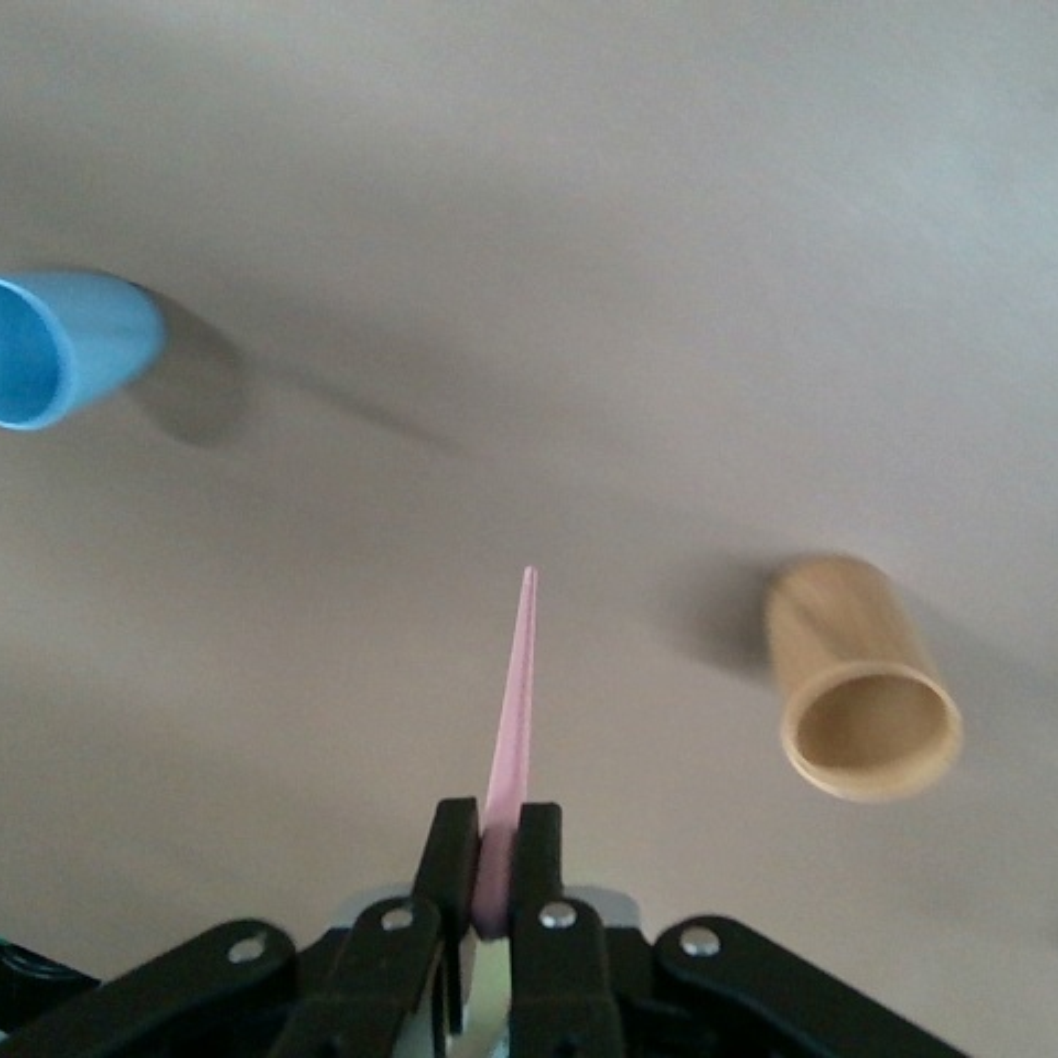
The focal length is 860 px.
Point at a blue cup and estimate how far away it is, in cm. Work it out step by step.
Pixel: (29, 347)
Edges: (45, 272), (45, 426)
Apparent size = 426 - 272 = 154 px
Physical size ≈ 8.2 cm
Depth = focal length · physical size / apparent size = 860 · 8.2 / 154 = 45.8 cm
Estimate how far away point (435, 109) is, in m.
0.450
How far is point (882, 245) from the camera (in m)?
0.443
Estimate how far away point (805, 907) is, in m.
0.625
